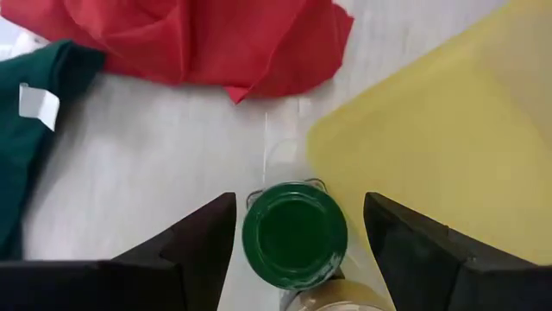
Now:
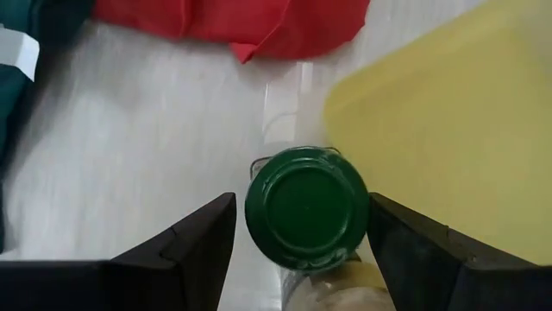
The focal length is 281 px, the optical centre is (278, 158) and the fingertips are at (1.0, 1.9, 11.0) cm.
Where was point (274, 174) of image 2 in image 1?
[265, 207]
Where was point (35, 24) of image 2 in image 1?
[56, 81]
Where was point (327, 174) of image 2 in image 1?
[311, 205]
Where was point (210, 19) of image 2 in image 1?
[207, 67]
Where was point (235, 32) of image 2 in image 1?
[228, 77]
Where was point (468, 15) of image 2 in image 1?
[438, 50]
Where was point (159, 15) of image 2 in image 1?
[161, 67]
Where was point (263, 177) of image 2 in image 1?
[256, 210]
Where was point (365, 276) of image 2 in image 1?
[351, 291]
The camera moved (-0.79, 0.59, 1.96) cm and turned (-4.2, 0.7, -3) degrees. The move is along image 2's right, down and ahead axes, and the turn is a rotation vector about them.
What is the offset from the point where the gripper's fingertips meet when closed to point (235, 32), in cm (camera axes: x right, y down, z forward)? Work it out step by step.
In image 1: (228, 77)
Lens distortion: small, but the point shifts too little to triangulate reliably
Depth ≈ 18.3 cm
Right of the camera = (x - centre x) × depth / focal length = (235 - 278) × 18.3 / 281 = -2.8 cm
Down from the camera = (y - centre y) × depth / focal length = (32 - 158) × 18.3 / 281 = -8.2 cm
Offset = (right, down, depth) - fingertips = (-2.8, -8.2, 18.3) - (1.0, 1.9, 11.0) = (-3.8, -10.1, 7.3) cm
Would closing now pinch that exact spot? no
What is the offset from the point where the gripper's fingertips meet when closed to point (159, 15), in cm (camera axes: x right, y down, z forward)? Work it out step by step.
In image 1: (161, 67)
Lens distortion: small
Corrected for the turn = (161, 67) rotated by (4.2, -0.7, 3) degrees = (159, 37)
Parallax in y = 37 - 15 = 22 px
Pixels from centre = 37 - 158 = -121 px
Depth = (focal length × move down - pixels from centre × move ahead) / parallax = (281 × 0.59 - (-121) × 1.96) / 22 = (165.79 - (-237.16)) / 22 = 402.95 / 22 = 18.3 cm
Right of the camera = (x - centre x) × depth / focal length = (159 - 278) × 18.3 / 281 = -7.7 cm
Down from the camera = (y - centre y) × depth / focal length = (15 - 158) × 18.3 / 281 = -9.3 cm
Offset = (right, down, depth) - fingertips = (-7.7, -9.3, 18.3) - (1.0, 1.9, 11.0) = (-8.7, -11.2, 7.3) cm
Would closing now pinch that exact spot? no
